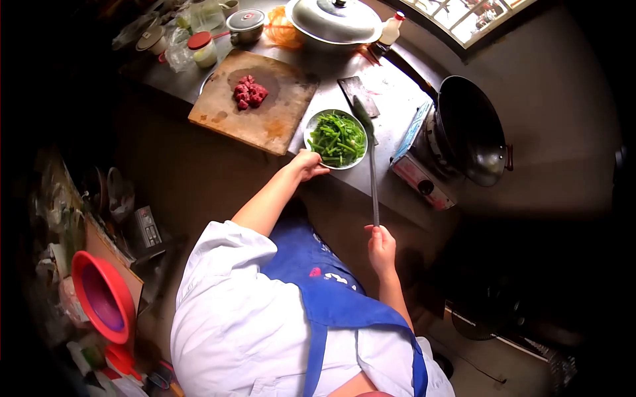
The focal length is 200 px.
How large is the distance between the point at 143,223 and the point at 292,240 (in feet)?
3.50

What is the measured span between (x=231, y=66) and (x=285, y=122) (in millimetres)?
294

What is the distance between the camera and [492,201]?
1.53m

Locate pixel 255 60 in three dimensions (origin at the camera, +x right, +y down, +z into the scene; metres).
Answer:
(-0.212, -0.462, 0.549)

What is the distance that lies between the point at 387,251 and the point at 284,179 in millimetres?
284

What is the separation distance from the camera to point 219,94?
53.7 cm

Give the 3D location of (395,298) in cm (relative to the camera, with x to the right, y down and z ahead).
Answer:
(17.6, 23.4, 39.9)

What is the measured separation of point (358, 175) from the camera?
0.62 m

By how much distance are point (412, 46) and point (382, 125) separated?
519mm

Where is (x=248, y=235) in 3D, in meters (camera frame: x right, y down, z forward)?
(-0.119, 0.067, 0.329)

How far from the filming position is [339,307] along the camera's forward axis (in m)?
0.24

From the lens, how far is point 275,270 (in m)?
0.42

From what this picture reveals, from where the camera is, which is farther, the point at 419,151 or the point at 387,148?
the point at 387,148

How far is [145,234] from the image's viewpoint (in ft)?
2.90

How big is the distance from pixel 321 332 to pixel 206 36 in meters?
0.77

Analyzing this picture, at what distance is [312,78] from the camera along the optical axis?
58.9cm

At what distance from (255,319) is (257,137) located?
1.611 ft

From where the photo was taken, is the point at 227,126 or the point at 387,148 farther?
the point at 387,148

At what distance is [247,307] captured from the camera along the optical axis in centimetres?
19.8

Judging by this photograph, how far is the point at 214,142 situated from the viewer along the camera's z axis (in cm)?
162.5
